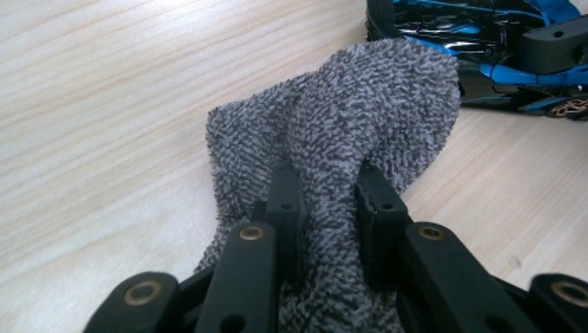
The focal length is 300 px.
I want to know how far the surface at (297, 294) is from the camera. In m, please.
approximately 0.070 m
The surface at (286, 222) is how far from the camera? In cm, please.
approximately 6.6 cm
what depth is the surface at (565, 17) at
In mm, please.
approximately 164 mm
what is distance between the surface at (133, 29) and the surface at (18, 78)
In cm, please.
approximately 5.3 cm
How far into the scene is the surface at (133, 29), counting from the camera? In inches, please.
approximately 5.8 in
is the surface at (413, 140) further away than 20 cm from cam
no
